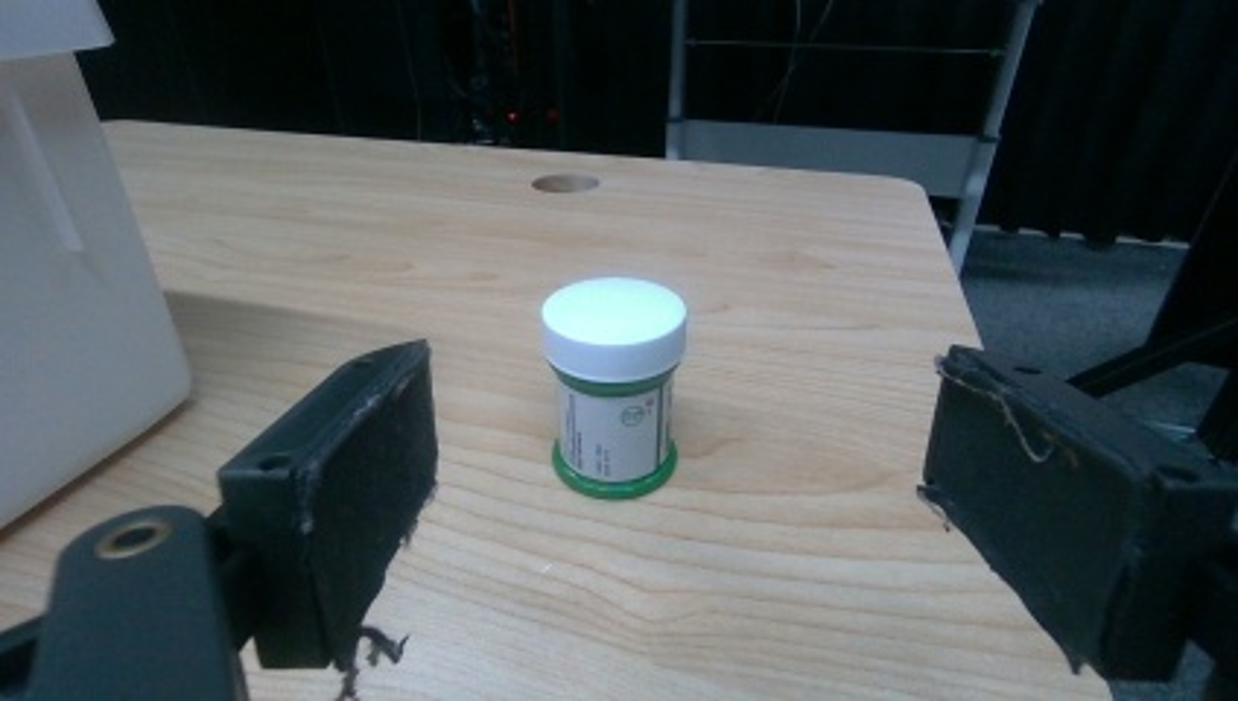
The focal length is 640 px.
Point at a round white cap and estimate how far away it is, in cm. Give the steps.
Location: (611, 316)
Edges: (544, 330), (684, 330)
Size in pixels = 684 − 544 = 140 px
True size ≈ 3.7 cm
Depth = focal length × true size / size in pixels = 640 × 3.7 / 140 = 16.9 cm
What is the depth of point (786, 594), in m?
0.157
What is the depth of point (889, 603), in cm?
15.5
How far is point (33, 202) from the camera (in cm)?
16.3
